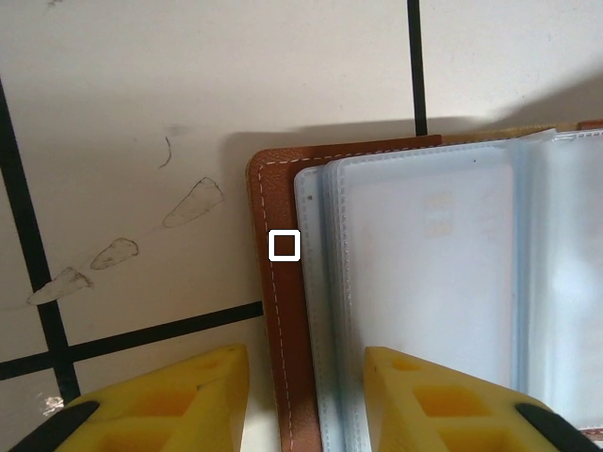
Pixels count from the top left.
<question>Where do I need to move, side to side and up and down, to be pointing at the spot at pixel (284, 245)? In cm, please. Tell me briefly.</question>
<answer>Approximately 0.5 cm to the left and 3.0 cm up.</answer>
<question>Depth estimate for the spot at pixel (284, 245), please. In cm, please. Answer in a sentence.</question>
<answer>Its depth is about 8.8 cm.</answer>
